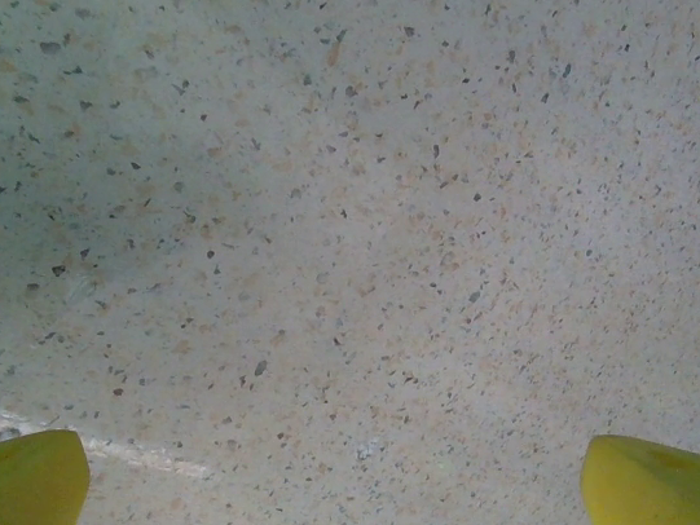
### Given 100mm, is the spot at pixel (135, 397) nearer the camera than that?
no

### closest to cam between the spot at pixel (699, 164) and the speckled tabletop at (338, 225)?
speckled tabletop at (338, 225)

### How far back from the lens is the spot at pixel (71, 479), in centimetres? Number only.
9

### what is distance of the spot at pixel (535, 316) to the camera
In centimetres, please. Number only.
21

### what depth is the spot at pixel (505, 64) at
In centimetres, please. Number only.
16

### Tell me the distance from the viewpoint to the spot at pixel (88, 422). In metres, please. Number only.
0.13

